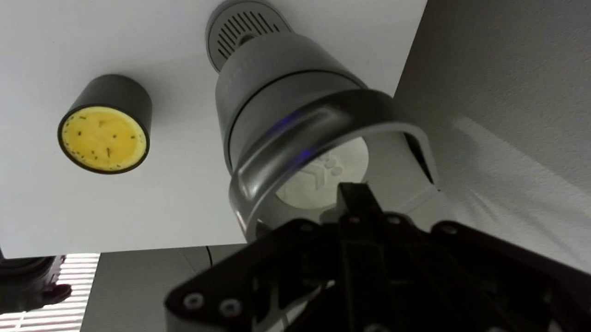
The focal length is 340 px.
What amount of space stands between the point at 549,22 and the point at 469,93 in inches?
6.96

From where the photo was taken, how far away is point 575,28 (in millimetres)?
507

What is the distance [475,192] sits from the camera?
67.0 cm

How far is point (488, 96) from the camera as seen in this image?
2.131 feet

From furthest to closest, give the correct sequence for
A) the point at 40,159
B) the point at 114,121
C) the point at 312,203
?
the point at 40,159 > the point at 114,121 > the point at 312,203

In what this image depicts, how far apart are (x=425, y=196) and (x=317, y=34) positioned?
0.32 metres

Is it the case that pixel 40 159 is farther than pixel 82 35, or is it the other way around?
pixel 40 159

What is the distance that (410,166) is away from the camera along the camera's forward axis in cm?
23.2

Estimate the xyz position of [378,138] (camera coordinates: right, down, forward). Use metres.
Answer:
(0.052, -0.018, 0.211)

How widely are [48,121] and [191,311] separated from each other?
49.2 centimetres

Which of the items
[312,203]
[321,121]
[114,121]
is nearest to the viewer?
[321,121]

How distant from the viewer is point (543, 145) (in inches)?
21.84

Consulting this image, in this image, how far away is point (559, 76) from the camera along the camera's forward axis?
53.1cm

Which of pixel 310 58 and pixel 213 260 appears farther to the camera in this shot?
pixel 213 260

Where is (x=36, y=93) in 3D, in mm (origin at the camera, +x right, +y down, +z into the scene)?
(-329, -94, 432)

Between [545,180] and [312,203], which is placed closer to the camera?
[312,203]

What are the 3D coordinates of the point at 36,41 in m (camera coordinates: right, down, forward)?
(-0.305, -0.149, 0.399)

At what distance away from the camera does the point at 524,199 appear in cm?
57.9

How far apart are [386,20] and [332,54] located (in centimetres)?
9.3

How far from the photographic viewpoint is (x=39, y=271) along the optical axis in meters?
0.88

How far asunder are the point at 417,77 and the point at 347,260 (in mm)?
832

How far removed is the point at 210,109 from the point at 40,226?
337mm

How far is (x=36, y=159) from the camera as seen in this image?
0.48 metres
